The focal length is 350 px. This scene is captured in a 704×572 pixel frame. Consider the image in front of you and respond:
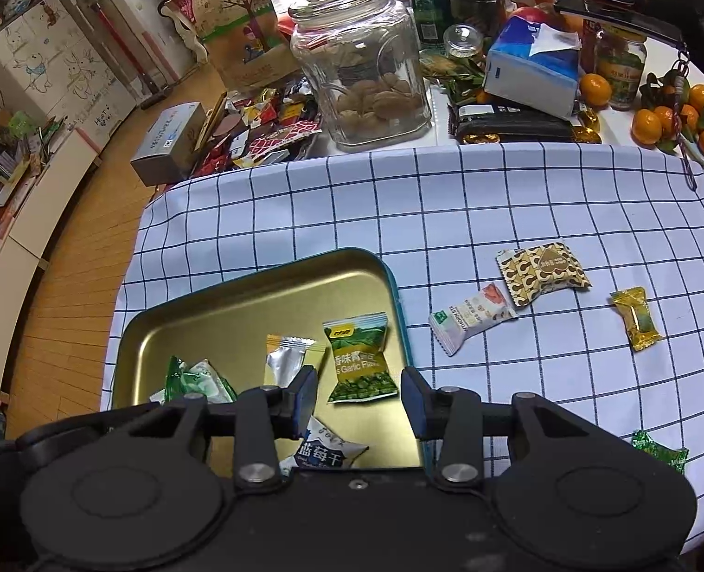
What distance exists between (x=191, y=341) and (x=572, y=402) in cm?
33.9

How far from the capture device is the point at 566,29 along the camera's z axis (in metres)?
0.322

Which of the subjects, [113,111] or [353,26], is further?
[113,111]

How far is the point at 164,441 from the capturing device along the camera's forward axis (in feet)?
0.198

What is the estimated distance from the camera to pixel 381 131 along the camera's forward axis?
35.3 centimetres

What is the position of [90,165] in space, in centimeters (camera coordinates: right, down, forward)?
(-150.9, -69.3, 148.5)

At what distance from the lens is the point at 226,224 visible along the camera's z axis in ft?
1.069

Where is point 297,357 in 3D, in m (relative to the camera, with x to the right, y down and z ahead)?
(-0.042, 0.055, 0.261)

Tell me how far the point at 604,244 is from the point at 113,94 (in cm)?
258.6

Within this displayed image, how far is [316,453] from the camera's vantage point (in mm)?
214

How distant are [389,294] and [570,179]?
20.2cm

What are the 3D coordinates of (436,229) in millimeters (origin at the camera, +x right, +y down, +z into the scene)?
(73, -49, 292)

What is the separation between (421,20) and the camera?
1.186ft

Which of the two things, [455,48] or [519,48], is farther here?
[455,48]

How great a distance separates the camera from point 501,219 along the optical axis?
27.9 centimetres

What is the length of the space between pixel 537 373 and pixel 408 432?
10.2 cm

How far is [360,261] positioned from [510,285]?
121 millimetres

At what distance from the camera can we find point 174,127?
0.402 metres

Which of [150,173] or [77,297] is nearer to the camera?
[150,173]

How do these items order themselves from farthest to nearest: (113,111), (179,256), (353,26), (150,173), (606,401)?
(113,111) → (150,173) → (179,256) → (353,26) → (606,401)

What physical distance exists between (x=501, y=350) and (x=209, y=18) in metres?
0.578

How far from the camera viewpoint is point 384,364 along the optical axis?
0.245 metres

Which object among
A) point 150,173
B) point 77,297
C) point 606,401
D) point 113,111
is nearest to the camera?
point 606,401
